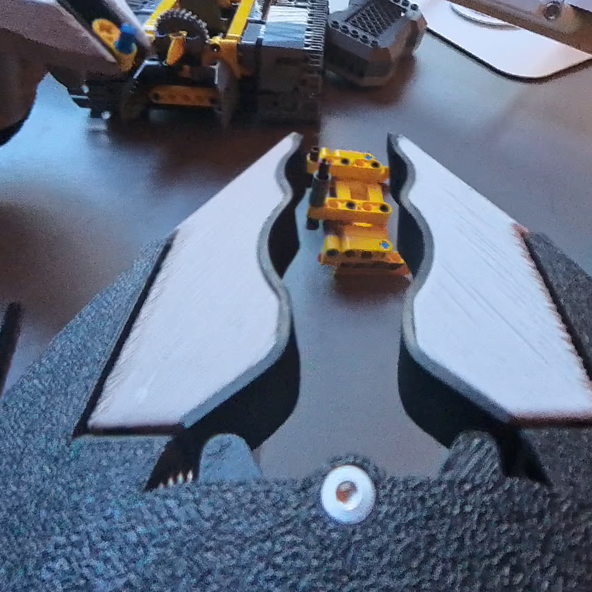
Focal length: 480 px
So how far away from us is the surface at x=196, y=370 in this picture? Measure in cm.
7.5 cm

So how far away from us is the surface at x=91, y=205 in this picture? Measure in cm.
26.1 cm

So how far away from us is the surface at x=452, y=240 in this picture? Measure in cm.
9.1 cm

So how far away from us is the surface at x=45, y=152 in this picture? Measure in cm.
28.8 cm

So how far away from us is the surface at x=397, y=264 in this picture? Measure in cm.
22.1 cm

So how far away from us is the surface at x=572, y=177 in this picture? Measure in cm.
27.0 cm

